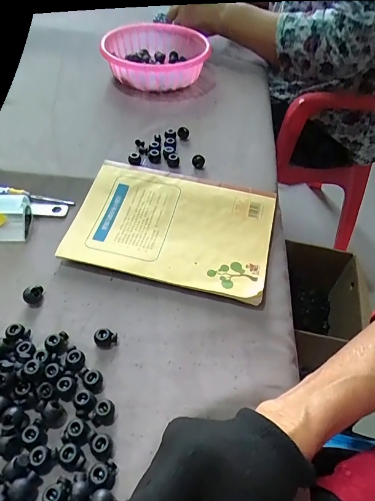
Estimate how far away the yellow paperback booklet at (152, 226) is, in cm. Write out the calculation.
Edges: (79, 207), (268, 253)
Actual span ≈ 20.7 cm
Span in pixels = √((268 − 79)² + (253 − 207)²) = 195 px
Focal length ≈ 370 px
Distance = focal length × actual span ÷ span in pixels = 370 × 20.7 ÷ 195 = 39.3 cm
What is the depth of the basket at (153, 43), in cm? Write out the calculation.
Edges: (100, 52), (211, 52)
Actual span ≈ 17.6 cm
Span in pixels = 211 − 100 = 111 px
Distance = focal length × actual span ÷ span in pixels = 370 × 17.6 ÷ 111 = 58.7 cm
